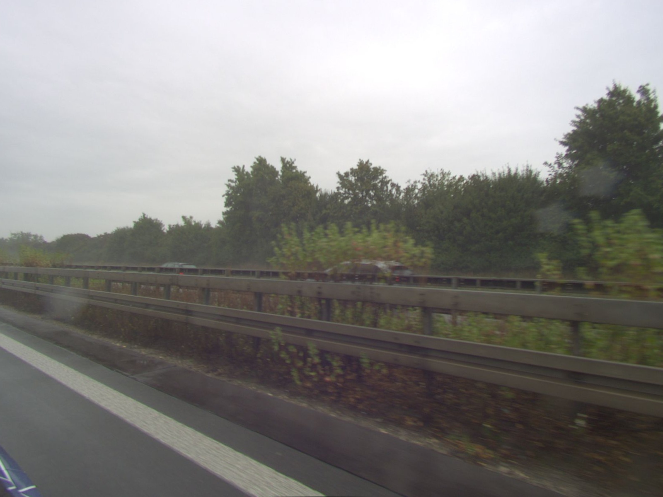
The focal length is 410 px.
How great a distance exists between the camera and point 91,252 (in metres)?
75.9

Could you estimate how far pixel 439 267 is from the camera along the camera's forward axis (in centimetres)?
3002

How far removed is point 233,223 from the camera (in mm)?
44836

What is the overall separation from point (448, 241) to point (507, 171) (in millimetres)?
6297

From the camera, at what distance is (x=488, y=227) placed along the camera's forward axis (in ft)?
90.4

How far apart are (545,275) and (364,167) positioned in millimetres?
29949

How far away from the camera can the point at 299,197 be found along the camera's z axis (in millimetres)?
40823

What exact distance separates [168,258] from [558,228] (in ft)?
153

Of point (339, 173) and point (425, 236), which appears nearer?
point (425, 236)

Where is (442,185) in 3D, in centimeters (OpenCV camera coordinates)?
(916, -507, 3450)

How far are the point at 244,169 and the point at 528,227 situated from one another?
32.5 meters

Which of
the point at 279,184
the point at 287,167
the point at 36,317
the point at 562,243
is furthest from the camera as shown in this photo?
the point at 287,167

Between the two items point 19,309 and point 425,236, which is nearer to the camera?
point 19,309

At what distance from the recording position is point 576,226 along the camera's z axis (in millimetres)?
26262

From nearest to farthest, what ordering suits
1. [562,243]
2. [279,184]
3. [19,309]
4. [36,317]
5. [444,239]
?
[36,317], [19,309], [562,243], [444,239], [279,184]

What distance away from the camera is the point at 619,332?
127 inches

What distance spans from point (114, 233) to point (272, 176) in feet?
122

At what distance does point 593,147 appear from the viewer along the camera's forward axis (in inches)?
1003

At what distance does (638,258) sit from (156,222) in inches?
2649

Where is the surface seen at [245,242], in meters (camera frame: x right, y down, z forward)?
(-9.38, -0.67, 44.55)

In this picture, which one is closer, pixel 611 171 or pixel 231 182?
pixel 611 171

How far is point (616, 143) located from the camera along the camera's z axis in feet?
82.6

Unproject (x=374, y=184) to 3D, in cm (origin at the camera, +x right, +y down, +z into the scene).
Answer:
(362, -525, 3513)
